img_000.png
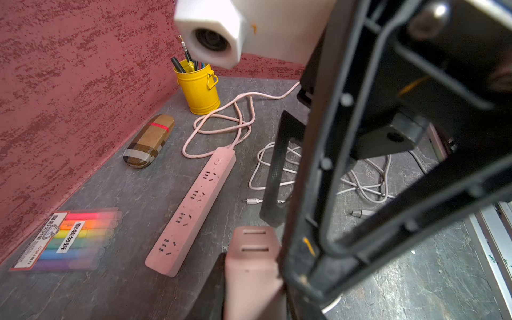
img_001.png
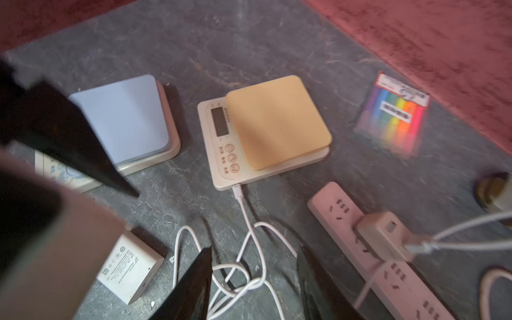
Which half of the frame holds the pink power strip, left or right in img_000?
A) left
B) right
A)
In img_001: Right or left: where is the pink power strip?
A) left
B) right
B)
